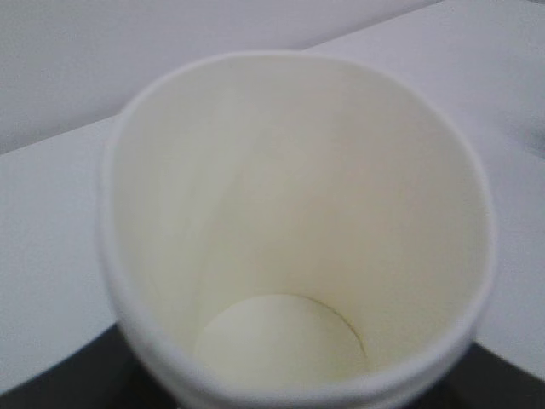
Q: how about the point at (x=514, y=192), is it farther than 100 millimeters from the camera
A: yes
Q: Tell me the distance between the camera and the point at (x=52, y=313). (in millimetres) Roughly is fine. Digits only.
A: 247
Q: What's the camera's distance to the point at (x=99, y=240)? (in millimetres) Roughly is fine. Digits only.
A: 289
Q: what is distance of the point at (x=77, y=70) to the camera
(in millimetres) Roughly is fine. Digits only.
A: 390
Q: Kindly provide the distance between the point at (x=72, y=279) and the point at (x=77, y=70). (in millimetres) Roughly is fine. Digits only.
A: 216
